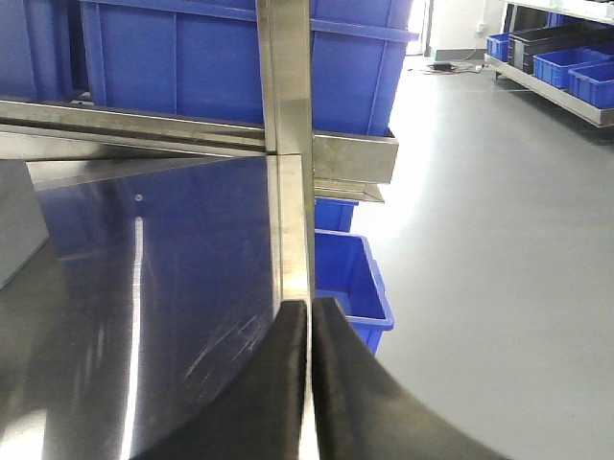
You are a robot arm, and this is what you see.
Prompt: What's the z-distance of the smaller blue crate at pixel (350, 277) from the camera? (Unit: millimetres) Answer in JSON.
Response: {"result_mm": 1243}

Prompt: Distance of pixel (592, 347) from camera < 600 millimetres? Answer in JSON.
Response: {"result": false}

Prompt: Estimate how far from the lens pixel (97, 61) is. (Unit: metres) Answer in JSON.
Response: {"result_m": 0.690}

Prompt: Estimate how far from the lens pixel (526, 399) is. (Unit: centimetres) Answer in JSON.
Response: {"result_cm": 125.0}

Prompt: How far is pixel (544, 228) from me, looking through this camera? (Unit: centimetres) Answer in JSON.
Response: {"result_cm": 202.6}

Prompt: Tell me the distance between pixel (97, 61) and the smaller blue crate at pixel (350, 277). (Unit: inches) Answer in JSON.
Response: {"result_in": 31.2}

